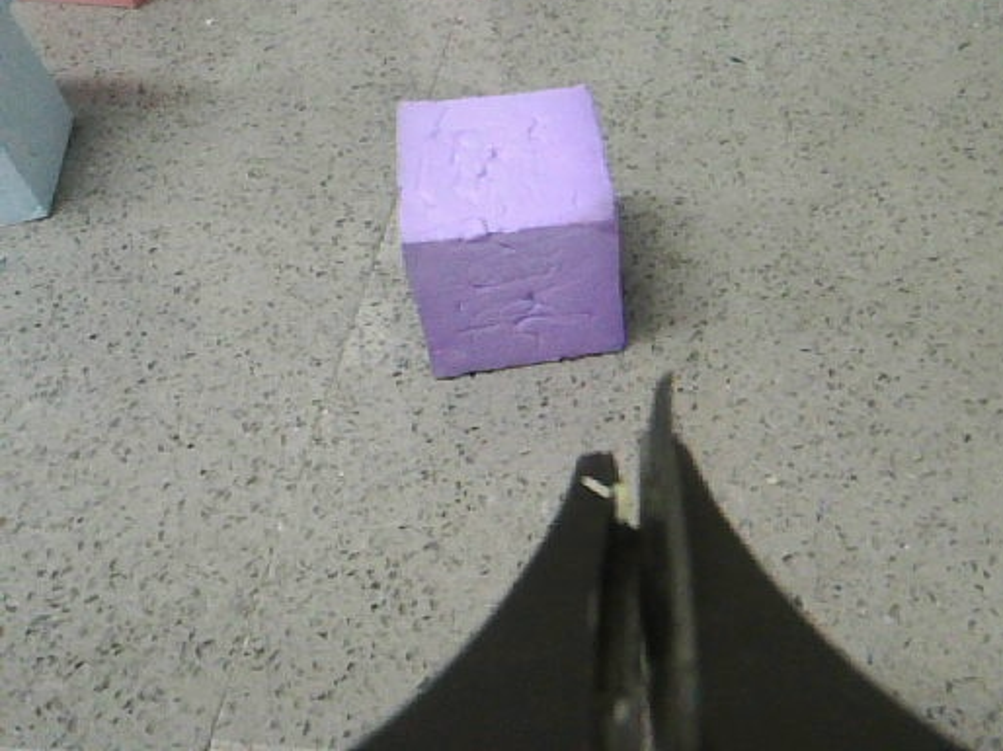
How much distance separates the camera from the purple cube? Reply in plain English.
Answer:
Around 25 cm.
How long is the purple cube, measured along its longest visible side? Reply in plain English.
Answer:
Approximately 8 cm.
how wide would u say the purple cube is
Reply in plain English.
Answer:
About 6 cm.
